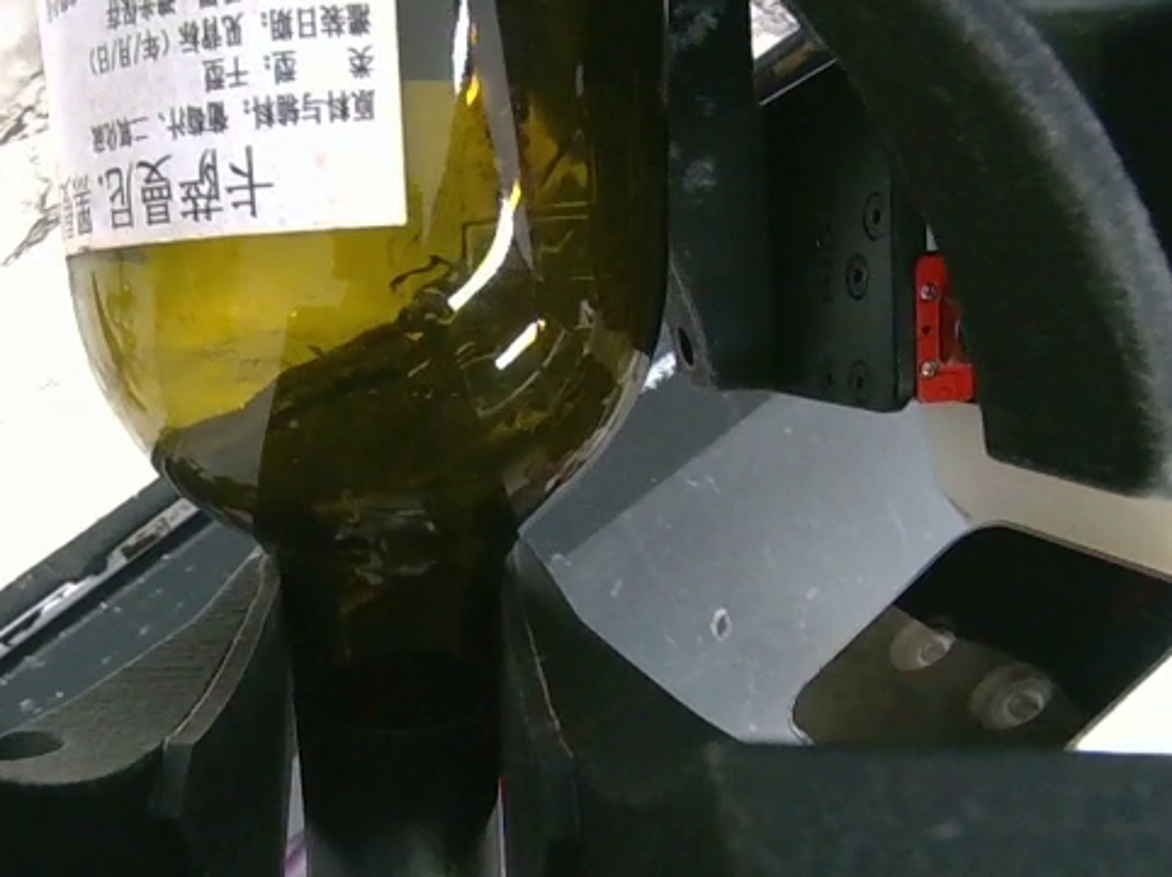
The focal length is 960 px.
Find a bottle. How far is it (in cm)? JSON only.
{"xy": [353, 76], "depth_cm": 8.6}
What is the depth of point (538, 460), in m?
0.11
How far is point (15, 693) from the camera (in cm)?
29.6
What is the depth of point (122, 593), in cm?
29.5
